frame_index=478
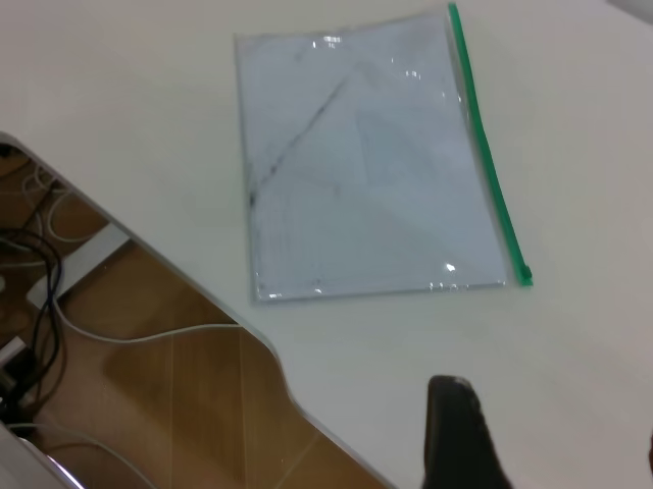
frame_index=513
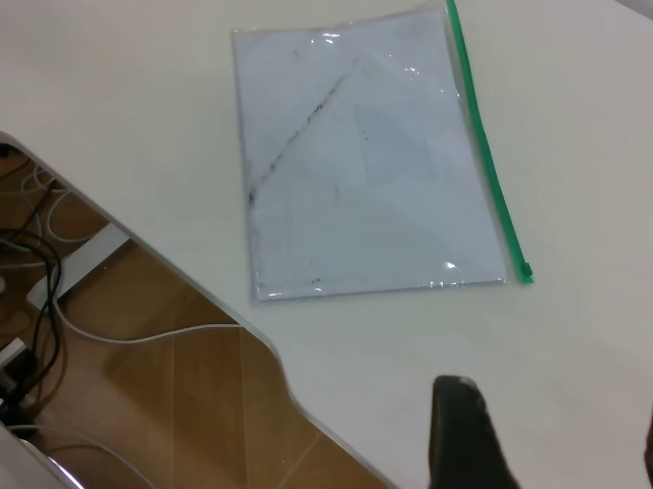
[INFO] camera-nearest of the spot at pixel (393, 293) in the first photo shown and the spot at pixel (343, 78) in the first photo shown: The spot at pixel (393, 293) in the first photo shown.
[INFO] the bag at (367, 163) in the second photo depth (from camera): 0.582 meters.
